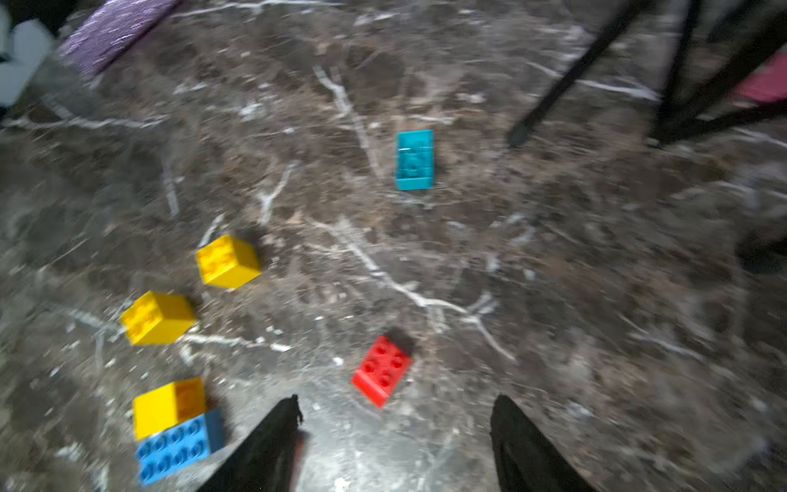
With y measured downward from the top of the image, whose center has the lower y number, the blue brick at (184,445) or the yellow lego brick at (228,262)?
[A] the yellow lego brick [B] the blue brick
A

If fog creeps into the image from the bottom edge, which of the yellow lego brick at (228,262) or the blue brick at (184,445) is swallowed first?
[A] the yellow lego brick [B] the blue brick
B

